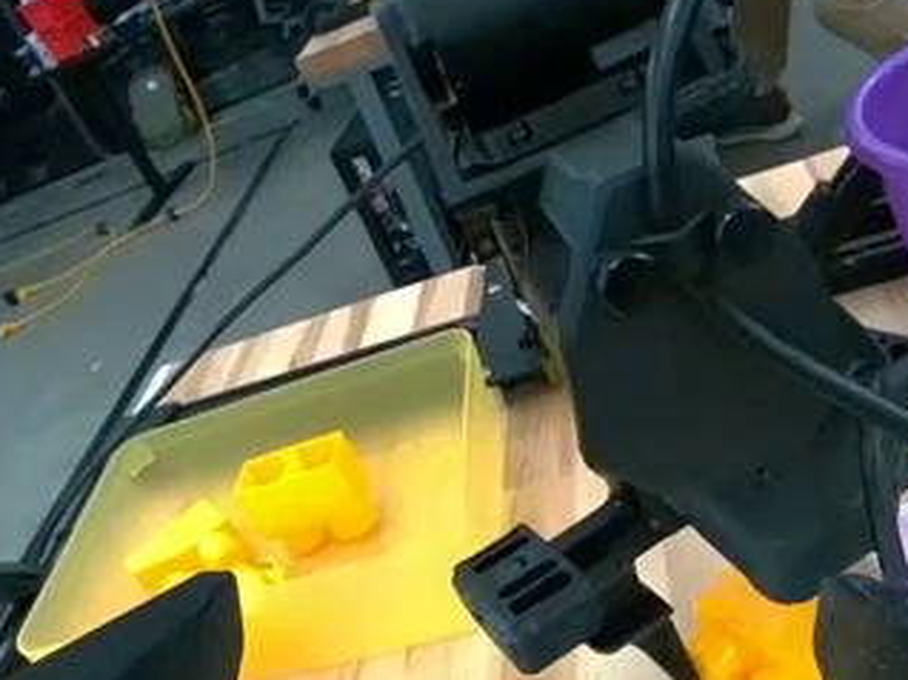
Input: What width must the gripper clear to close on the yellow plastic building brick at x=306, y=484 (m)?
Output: Close to 0.071 metres.
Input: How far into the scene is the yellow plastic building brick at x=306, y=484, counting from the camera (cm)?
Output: Around 51.6 centimetres.
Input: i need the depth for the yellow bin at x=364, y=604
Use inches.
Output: About 17.3 inches.
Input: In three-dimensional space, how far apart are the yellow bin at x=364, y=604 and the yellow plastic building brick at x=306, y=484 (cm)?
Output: Roughly 10.2 centimetres.
